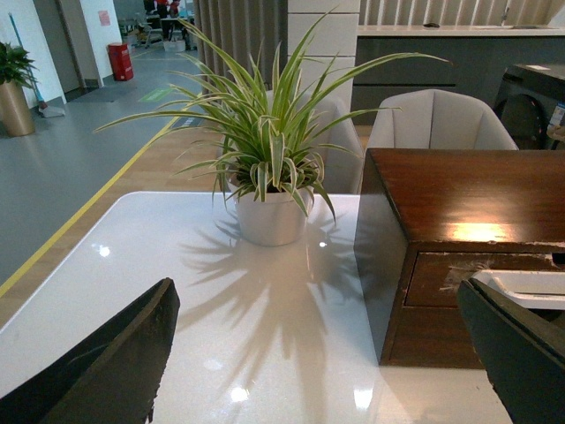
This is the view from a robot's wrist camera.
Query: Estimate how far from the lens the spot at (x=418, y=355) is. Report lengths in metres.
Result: roughly 0.438 m
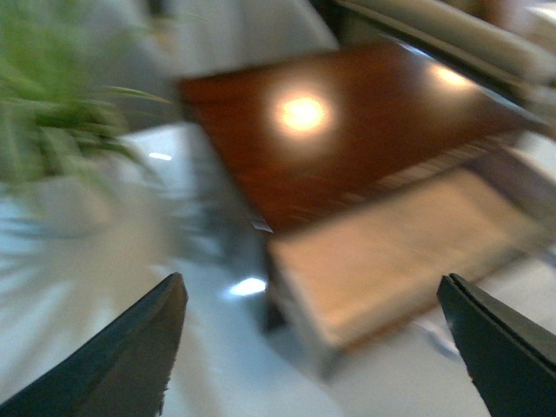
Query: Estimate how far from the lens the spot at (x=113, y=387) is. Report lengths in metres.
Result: roughly 0.065 m
